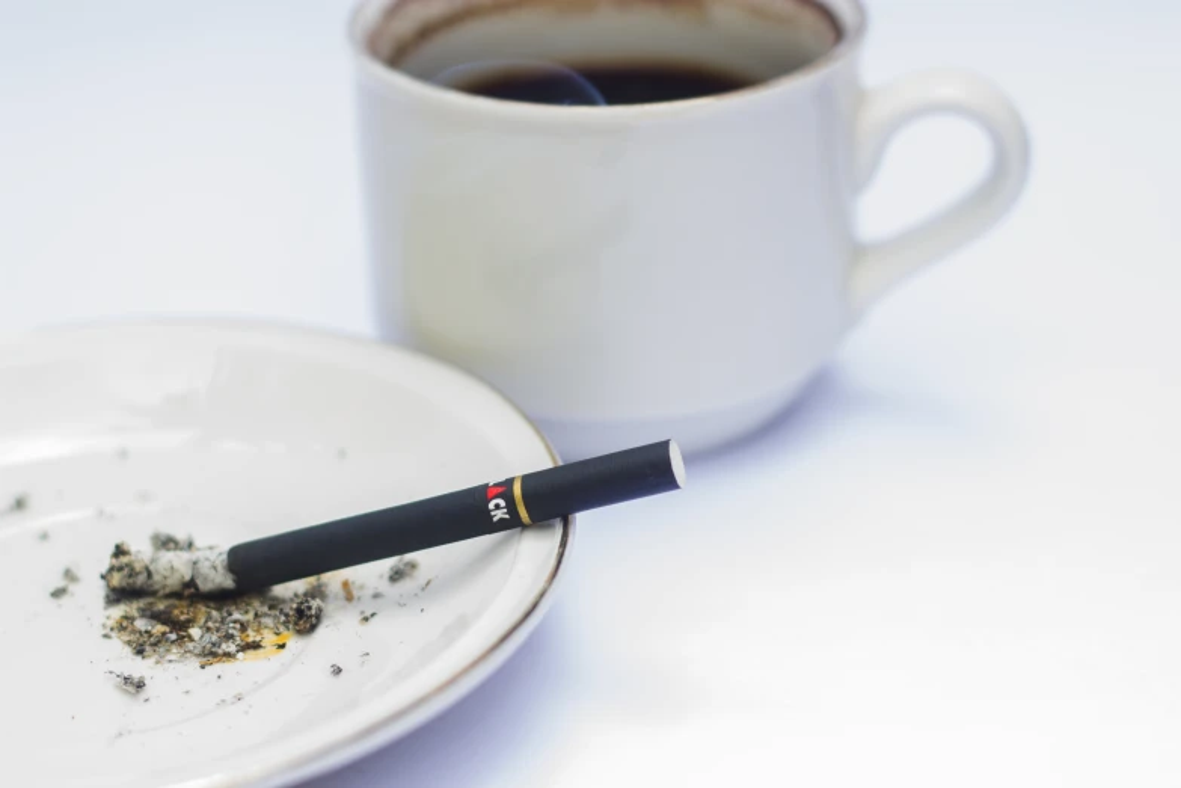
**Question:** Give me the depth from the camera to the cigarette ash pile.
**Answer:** The camera sees the cigarette ash pile at a depth of 32.0 cm.

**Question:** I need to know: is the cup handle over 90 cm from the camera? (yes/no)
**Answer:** no

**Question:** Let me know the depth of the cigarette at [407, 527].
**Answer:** The picture puts the cigarette at [407, 527] at a depth of 31.0 cm.

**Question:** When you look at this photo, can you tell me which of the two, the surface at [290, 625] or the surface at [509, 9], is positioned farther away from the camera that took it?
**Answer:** In terms of distance to the camera, between the surface at [290, 625] and the surface at [509, 9] the larger belongs to the surface at [509, 9].

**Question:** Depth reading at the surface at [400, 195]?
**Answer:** The picture puts the surface at [400, 195] at a depth of 34.3 cm.

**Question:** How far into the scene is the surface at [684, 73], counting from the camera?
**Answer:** In camera coordinates, the surface at [684, 73] has a depth of 37.7 cm.

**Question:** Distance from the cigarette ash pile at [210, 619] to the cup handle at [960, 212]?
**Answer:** The distance from the cup handle at [960, 212] to the cigarette ash pile at [210, 619] is 13.4 cm.

